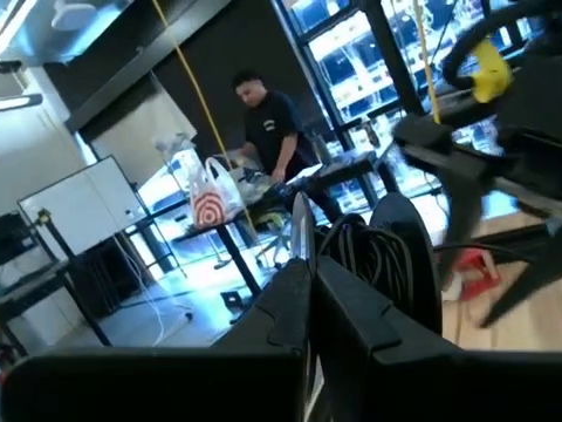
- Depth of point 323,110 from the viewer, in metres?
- Looks like 3.300 metres.
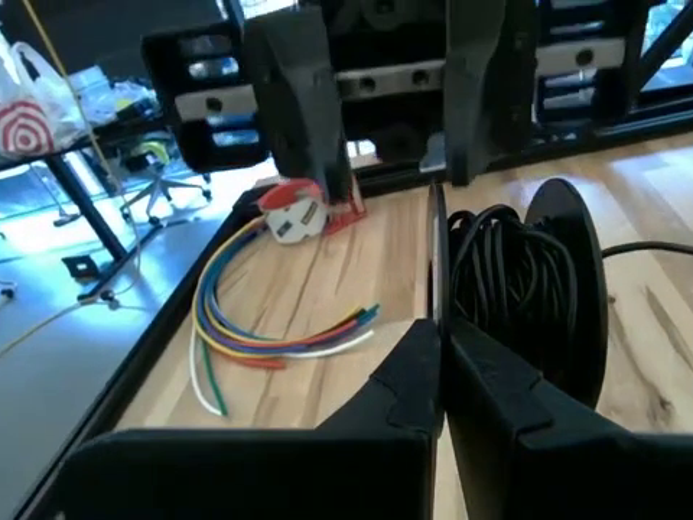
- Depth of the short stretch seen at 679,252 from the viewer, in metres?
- Looks like 0.384 metres.
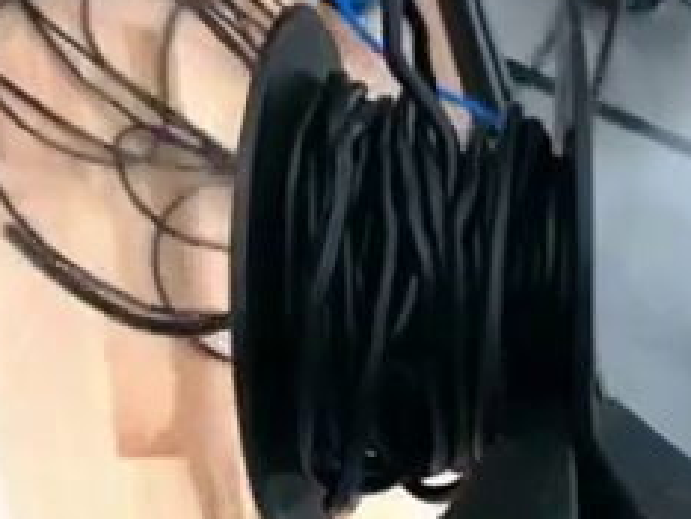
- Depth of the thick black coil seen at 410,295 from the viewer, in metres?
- Looks like 0.109 metres.
